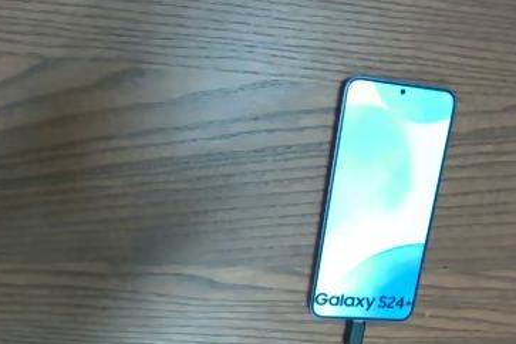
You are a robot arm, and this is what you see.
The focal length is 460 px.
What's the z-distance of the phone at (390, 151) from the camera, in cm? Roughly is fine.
29 cm
